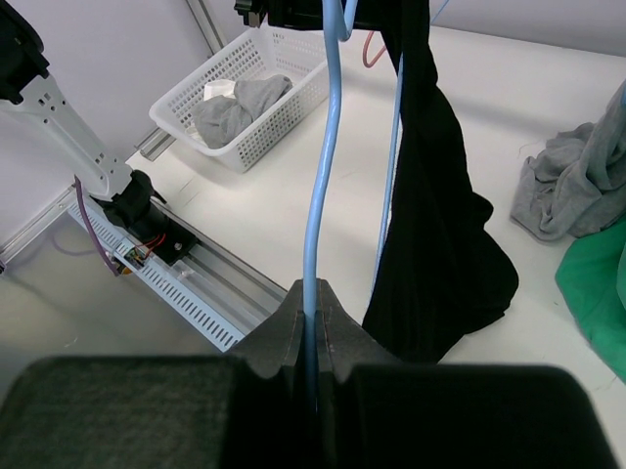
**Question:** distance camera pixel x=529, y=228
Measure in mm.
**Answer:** Estimated at 550 mm.

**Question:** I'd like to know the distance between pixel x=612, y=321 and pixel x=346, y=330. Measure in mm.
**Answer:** Looks like 496 mm.

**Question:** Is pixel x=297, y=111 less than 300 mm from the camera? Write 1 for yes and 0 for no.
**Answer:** 0

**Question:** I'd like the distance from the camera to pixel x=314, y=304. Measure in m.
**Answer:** 0.111 m.

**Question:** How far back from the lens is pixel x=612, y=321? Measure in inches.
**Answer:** It's about 17.4 in away.

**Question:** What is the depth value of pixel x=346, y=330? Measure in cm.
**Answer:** I'd estimate 9.1 cm.

